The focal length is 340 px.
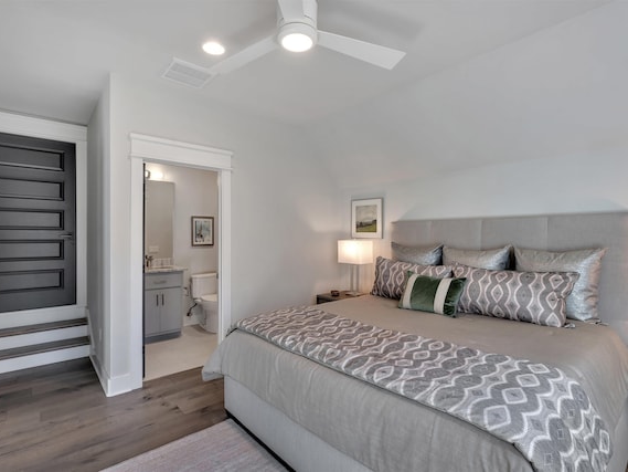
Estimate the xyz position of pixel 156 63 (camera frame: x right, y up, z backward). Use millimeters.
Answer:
(-1190, 1298, -2553)

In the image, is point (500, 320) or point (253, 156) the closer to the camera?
point (500, 320)

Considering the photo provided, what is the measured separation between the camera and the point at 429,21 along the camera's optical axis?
2.01m

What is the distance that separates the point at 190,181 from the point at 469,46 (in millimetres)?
3891

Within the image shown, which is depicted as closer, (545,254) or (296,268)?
(545,254)

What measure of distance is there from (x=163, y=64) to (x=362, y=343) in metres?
2.46

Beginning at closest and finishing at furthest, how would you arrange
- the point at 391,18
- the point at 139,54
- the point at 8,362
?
the point at 391,18
the point at 139,54
the point at 8,362

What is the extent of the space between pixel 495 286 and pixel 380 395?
156 cm

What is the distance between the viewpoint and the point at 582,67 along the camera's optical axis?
86.7 inches

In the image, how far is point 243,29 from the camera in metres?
2.12

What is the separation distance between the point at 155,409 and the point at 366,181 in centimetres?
321

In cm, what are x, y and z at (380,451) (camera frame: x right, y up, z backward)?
(27, -88, -140)

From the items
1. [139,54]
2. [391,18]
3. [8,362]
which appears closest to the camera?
[391,18]

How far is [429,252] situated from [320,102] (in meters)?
1.80

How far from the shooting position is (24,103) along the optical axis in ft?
10.8

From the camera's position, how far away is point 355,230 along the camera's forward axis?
14.5 feet

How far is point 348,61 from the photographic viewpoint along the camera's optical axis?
2.50 meters

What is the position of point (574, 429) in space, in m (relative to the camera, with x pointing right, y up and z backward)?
(0.92, -0.68, -1.21)

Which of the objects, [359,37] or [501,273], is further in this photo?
[501,273]

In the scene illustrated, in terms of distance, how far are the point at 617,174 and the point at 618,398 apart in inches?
65.1

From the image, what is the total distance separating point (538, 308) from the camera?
2330 mm

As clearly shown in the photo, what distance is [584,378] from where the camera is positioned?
156cm

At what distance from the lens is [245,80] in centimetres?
283
